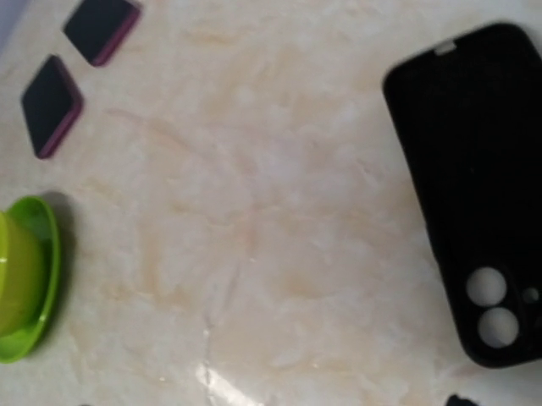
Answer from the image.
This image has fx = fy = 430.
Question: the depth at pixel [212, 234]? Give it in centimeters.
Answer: Somewhere near 25.8 cm.

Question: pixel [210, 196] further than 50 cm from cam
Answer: Nope.

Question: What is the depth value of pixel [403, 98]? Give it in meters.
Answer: About 0.209 m from the camera.

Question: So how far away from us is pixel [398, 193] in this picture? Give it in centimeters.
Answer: I'd say 20.2 cm.

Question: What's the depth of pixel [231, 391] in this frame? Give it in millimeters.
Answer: Its depth is about 220 mm.

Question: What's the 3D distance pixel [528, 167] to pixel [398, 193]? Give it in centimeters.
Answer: That's roughly 6.1 cm.

